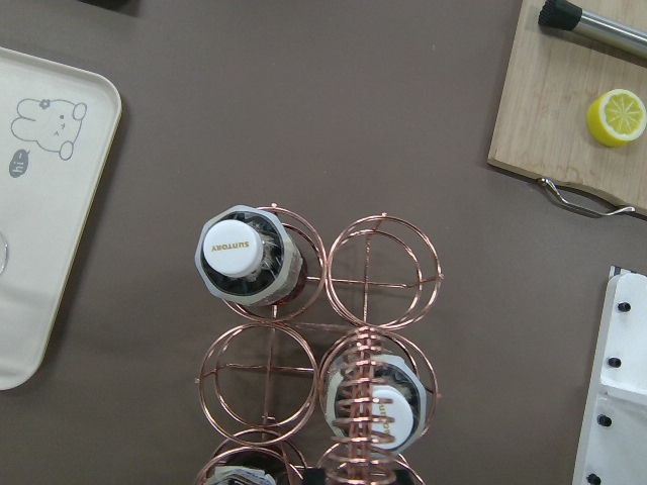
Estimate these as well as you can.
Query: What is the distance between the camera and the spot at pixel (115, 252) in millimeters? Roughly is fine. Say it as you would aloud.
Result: four hundred fifty-four millimetres
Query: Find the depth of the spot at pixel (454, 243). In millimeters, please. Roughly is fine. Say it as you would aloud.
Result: five hundred two millimetres
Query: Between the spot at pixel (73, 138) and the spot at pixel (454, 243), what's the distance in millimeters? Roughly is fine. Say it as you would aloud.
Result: four hundred millimetres
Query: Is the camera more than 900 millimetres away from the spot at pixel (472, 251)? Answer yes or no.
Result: no
